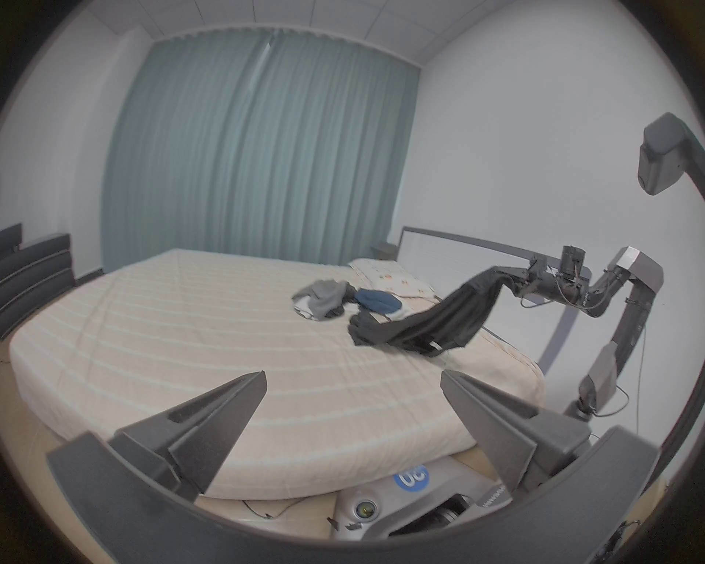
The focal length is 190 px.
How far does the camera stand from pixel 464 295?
42.1cm

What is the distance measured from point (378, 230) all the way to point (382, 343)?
1.59 metres

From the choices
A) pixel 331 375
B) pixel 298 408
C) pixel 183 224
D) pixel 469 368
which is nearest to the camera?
pixel 298 408

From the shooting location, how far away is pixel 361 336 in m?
0.64

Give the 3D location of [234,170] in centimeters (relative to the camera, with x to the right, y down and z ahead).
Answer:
(-105.7, -101.0, 140.4)

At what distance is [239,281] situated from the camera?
35.59 inches

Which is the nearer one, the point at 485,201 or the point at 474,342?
the point at 474,342

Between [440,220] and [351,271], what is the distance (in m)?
0.79

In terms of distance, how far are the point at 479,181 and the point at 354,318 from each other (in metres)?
1.08

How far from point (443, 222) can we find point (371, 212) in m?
0.87

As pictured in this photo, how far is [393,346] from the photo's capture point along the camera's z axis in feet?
2.09

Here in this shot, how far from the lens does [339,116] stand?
1478 mm

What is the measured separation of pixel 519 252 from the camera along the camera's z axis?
0.69 m

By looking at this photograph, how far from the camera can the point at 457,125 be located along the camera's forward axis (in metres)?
1.07

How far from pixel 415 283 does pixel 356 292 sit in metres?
0.51

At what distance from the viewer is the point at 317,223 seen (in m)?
1.78

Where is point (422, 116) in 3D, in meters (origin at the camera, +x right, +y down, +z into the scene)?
(0.727, -1.688, 1.486)

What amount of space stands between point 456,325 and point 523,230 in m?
0.66

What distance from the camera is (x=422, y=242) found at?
56.02 inches

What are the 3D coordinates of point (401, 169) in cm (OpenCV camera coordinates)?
(53.7, -120.2, 183.0)

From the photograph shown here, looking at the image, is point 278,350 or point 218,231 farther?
point 218,231

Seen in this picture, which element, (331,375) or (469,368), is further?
(469,368)

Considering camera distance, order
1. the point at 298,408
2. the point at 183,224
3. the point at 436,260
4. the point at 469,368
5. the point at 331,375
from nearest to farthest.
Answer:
the point at 298,408 < the point at 331,375 < the point at 469,368 < the point at 436,260 < the point at 183,224
